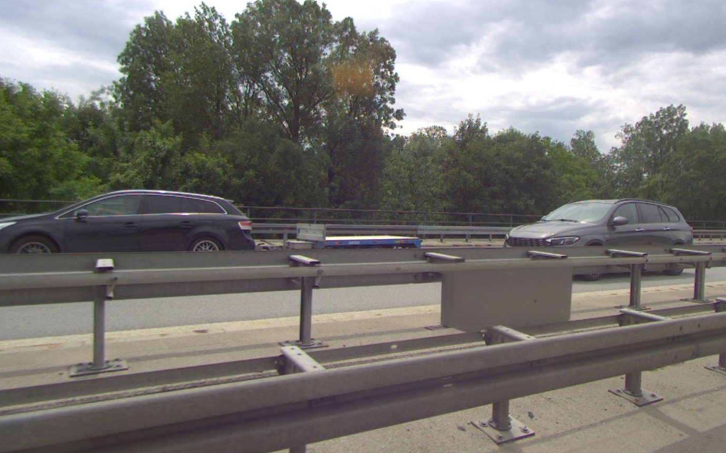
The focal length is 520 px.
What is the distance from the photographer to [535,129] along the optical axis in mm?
38154

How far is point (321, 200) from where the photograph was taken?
35903mm

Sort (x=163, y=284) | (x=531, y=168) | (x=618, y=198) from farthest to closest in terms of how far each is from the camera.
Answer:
(x=618, y=198) > (x=531, y=168) > (x=163, y=284)

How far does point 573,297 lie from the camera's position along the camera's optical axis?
5.89 m

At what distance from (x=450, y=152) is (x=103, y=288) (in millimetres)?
40984

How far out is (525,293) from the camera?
21.4 ft

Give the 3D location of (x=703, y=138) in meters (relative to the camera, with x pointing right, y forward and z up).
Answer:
(38.84, 57.17, 9.63)

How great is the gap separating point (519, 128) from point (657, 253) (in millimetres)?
41067

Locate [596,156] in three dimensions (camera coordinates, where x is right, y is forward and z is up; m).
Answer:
(31.49, 68.05, 9.04)

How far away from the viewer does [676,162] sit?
56793 millimetres

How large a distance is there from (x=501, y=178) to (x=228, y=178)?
19.9m

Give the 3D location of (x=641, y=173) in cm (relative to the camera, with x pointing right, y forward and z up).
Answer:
(3142, 5679, 567)

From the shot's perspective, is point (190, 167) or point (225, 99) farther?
point (225, 99)

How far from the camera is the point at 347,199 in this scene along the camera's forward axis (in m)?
34.3

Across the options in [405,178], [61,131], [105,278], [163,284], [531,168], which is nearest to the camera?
[105,278]

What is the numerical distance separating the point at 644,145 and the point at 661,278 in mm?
68526

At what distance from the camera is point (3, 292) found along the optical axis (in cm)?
326

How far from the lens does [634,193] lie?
64101 millimetres

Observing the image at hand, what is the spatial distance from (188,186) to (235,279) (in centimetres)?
2505

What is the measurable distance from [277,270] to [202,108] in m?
42.8

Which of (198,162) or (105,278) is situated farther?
(198,162)

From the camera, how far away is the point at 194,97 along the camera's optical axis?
40776mm
